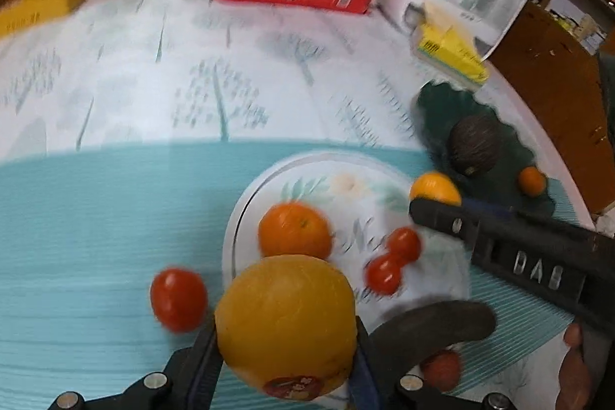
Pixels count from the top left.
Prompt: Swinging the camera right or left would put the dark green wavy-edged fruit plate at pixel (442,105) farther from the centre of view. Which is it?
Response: left

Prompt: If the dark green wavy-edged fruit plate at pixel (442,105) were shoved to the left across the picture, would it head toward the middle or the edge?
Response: the middle

